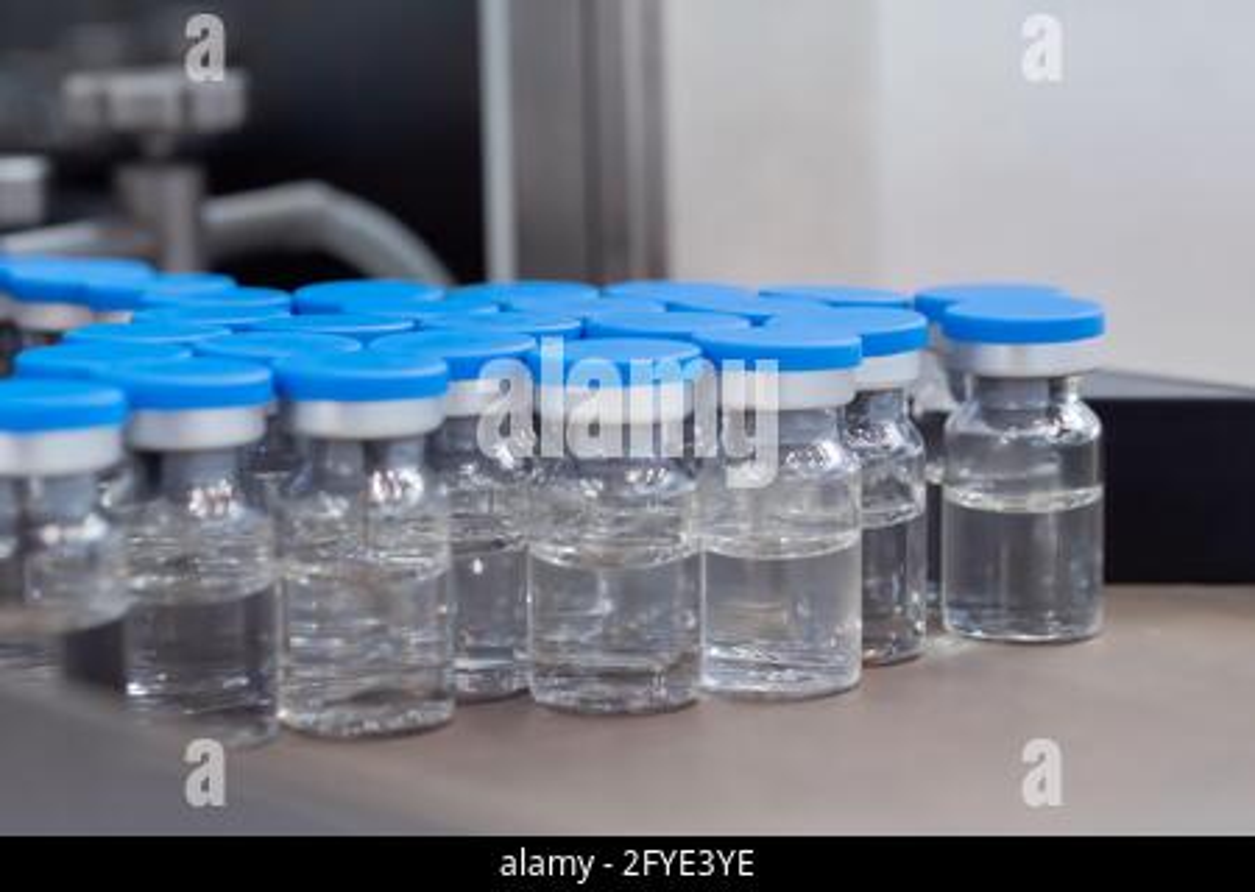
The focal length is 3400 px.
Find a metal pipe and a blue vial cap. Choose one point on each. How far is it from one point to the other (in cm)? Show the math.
Metal pipe: pixel (319, 229), depth ≈ 55.4 cm
Blue vial cap: pixel (90, 358), depth ≈ 35.4 cm
Offset in the image plane ≈ 2.7 cm
Depth offset = 55.4 - 35.4 = 20.0 cm
Straight-line distance = √(offset in the image plane² + depth offset²) = √(2.7² + 20.0²) = 20.2 cm
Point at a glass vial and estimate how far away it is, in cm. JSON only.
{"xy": [199, 550], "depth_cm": 34.8}
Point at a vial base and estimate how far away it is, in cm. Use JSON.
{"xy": [614, 634], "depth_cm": 36.0}
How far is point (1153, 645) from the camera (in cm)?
38.5
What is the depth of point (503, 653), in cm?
36.6
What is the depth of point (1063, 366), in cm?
37.6
